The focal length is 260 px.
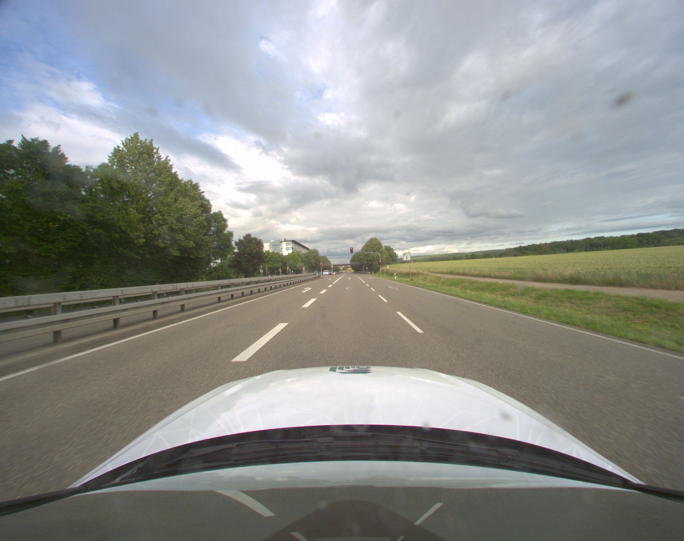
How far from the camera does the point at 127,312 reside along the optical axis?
6.62 metres

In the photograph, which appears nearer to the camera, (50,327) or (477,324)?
(50,327)

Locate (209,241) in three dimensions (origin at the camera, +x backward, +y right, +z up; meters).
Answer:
(-28.83, -15.47, 3.02)

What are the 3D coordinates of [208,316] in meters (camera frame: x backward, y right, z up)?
(-8.92, -4.81, -1.62)

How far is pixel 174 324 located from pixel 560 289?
646 inches

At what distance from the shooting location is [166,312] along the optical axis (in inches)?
377

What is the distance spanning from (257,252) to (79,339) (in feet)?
140

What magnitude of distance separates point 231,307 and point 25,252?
13947 millimetres

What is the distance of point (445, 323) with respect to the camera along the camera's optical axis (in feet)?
22.9

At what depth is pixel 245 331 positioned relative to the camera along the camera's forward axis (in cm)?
645

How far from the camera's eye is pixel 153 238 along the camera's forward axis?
2218 centimetres

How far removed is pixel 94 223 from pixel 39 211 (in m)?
2.52

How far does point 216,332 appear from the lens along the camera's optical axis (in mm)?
6344

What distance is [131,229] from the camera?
66.7 ft

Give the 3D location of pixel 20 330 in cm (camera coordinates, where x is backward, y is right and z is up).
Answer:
(-454, -578, -107)

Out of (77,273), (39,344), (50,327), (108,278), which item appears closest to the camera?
(50,327)

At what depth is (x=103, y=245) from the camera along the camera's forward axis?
18470 mm

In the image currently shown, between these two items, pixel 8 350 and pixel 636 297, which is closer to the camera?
pixel 8 350

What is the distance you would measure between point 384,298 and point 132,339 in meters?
9.99

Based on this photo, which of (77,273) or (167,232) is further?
(167,232)

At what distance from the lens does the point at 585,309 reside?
967cm

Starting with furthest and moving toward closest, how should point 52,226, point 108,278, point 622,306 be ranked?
point 108,278 → point 52,226 → point 622,306

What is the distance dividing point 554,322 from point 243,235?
1891 inches
